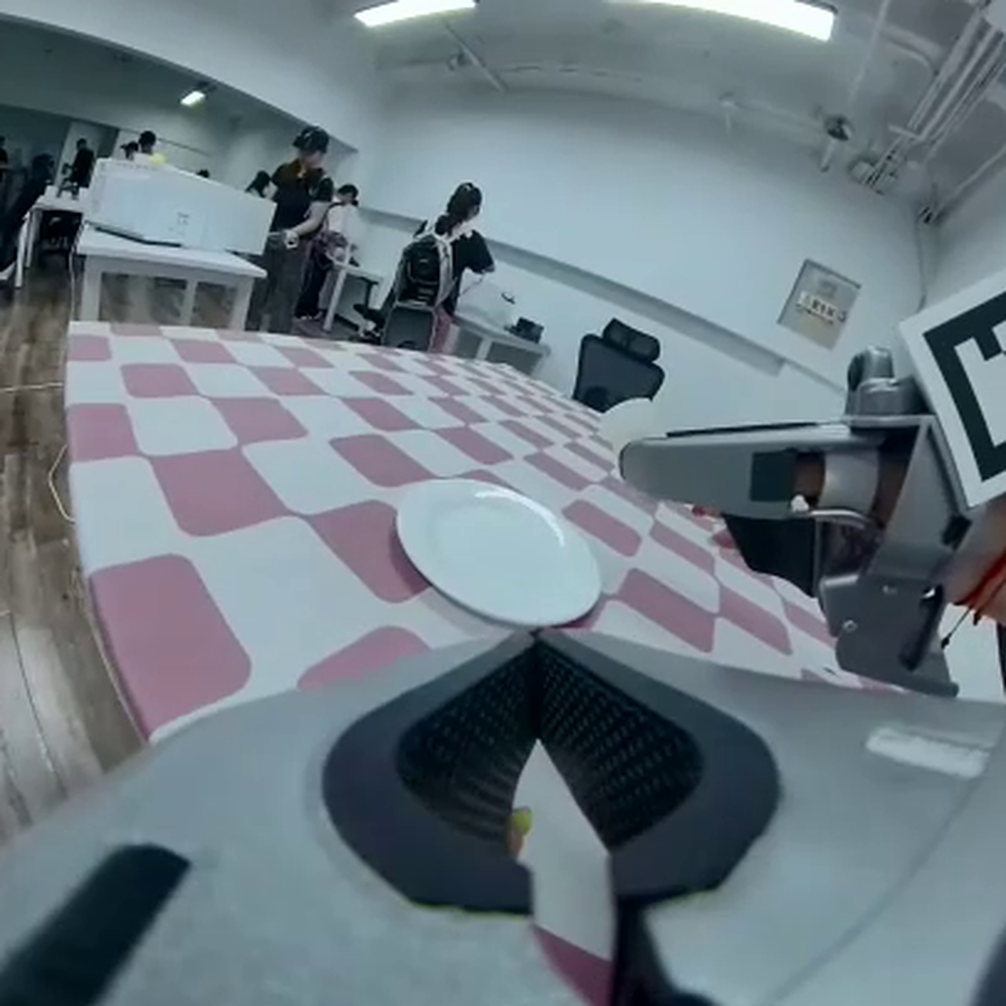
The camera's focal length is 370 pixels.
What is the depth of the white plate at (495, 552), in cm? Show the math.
Actual span ≈ 15.1 cm
Edges: (398, 504), (597, 603)
Span in pixels = √((597 - 398)² + (603 - 504)²) = 222 px
Depth = focal length × actual span / span in pixels = 370 × 15.1 / 222 = 25.2 cm
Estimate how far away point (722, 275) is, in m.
2.448
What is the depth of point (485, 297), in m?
2.678
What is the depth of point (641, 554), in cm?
34.9
